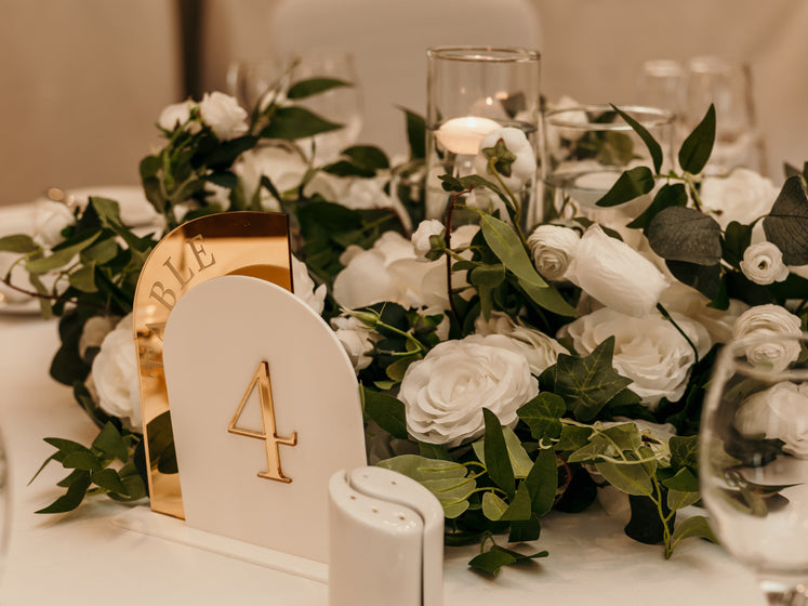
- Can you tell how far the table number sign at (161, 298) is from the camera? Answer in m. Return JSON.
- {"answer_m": 0.984}
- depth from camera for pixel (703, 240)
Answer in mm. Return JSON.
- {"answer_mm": 971}
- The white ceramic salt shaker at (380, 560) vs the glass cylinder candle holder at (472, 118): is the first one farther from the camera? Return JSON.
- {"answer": false}
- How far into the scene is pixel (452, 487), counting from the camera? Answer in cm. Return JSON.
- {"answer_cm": 92.3}
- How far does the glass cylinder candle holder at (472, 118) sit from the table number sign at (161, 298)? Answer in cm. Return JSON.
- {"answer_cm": 21.2}
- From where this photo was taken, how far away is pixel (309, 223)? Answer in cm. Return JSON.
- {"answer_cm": 116.1}
